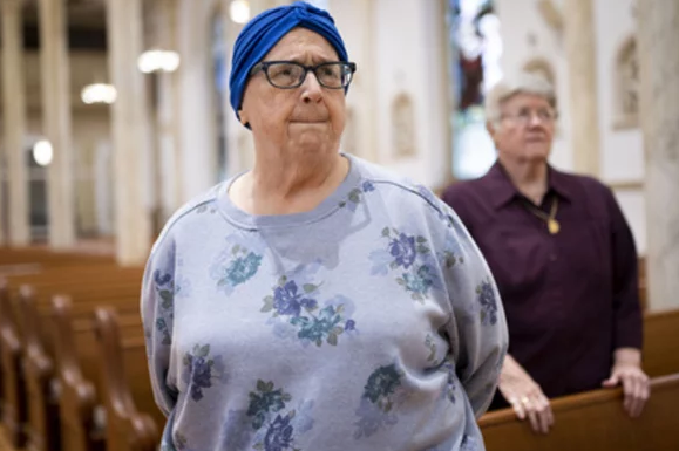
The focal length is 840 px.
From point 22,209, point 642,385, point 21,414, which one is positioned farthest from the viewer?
point 22,209

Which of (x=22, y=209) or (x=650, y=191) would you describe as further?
(x=22, y=209)

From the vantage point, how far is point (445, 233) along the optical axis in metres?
1.35

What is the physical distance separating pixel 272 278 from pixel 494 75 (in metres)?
10.5

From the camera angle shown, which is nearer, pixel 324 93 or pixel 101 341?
pixel 324 93

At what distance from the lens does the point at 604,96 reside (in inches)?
359

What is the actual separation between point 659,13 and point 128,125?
7366 millimetres

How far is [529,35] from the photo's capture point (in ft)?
32.4

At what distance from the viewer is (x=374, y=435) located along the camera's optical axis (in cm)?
124

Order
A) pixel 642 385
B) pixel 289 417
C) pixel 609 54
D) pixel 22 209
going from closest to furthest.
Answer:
1. pixel 289 417
2. pixel 642 385
3. pixel 609 54
4. pixel 22 209

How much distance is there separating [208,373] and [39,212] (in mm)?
22866

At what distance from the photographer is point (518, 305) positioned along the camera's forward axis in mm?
2116

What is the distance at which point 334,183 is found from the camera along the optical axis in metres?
1.35

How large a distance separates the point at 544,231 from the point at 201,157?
55.0ft

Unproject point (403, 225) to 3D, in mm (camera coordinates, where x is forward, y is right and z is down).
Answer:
(1316, 100, 0)

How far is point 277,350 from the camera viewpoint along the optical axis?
1235mm

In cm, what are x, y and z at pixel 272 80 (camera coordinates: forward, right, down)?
(131, -10, -23)

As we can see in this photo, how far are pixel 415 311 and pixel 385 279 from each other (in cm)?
7

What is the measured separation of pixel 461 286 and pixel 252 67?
48cm

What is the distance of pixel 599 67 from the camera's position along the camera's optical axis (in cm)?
910

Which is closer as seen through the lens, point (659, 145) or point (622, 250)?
point (622, 250)

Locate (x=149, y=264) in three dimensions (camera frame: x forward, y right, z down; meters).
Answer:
(1.43, -0.32, 0.07)

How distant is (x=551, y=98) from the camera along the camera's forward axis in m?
2.25
